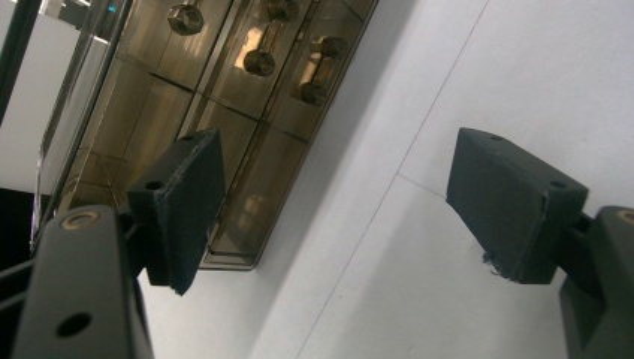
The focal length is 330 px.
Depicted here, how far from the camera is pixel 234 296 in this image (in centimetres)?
20.2

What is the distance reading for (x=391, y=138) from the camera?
0.148 metres

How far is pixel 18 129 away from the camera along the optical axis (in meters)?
0.918

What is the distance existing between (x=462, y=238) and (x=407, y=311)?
3.6 centimetres

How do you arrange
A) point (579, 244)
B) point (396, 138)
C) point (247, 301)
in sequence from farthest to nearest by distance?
point (247, 301)
point (396, 138)
point (579, 244)

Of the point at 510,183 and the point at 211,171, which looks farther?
the point at 211,171

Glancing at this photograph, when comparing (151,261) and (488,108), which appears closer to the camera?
(151,261)

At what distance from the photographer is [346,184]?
16.0 centimetres

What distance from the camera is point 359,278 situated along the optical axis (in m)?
0.143

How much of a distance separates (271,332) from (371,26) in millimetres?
171

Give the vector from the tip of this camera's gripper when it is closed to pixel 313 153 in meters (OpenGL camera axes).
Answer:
(-0.007, 0.010, -0.073)

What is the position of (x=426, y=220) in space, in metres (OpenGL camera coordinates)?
(0.043, -0.016, -0.128)

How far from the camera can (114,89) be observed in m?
0.114

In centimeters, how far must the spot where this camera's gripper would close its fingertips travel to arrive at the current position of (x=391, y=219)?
4.7

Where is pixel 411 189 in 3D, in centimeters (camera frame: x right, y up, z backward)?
(4.0, -0.4, -13.6)

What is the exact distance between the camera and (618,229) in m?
0.062

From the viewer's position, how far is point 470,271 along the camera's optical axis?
113 millimetres

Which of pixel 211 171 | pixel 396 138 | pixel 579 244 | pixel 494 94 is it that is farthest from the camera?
pixel 396 138

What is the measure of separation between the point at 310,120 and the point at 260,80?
36mm

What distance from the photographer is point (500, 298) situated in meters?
0.105

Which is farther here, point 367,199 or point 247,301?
point 247,301

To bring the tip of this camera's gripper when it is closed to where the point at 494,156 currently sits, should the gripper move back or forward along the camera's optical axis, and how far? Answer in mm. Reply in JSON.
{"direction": "back", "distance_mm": 24}

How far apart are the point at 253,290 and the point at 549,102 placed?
0.168 meters

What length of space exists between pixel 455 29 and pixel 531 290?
0.105m

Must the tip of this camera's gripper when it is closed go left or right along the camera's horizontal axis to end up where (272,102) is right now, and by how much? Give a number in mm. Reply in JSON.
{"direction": "left", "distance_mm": 26}

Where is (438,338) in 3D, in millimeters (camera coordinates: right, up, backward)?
(44, -57, -116)

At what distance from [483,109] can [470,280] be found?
6.3cm
